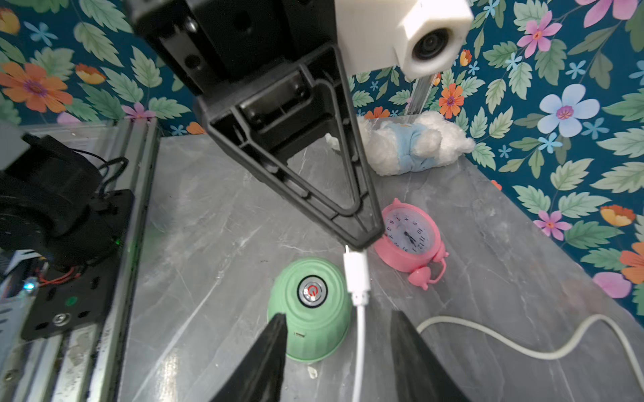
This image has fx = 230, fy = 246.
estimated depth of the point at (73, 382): 0.23 metres
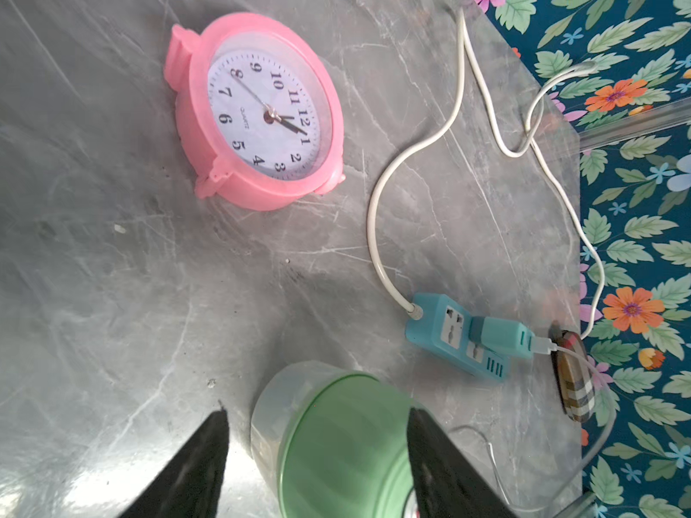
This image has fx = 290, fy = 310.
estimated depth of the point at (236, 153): 0.16 metres
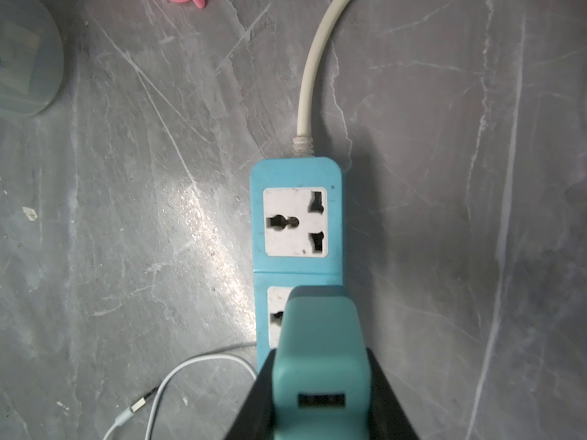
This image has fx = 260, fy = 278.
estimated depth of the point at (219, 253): 0.18 metres
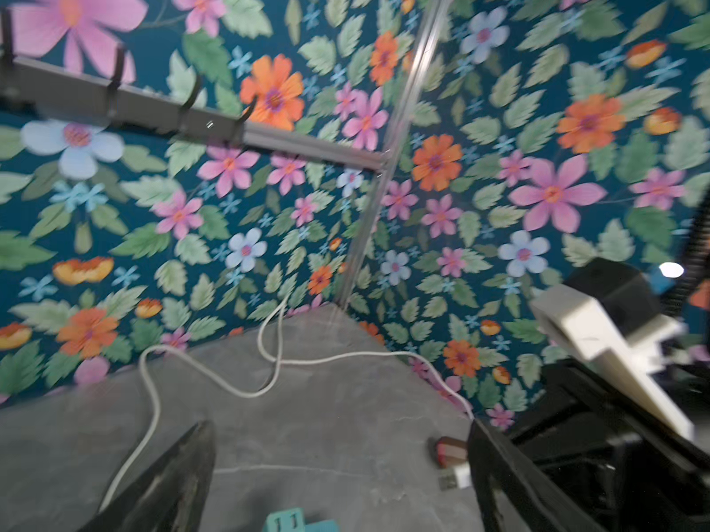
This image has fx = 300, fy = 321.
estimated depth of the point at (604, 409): 0.17 metres
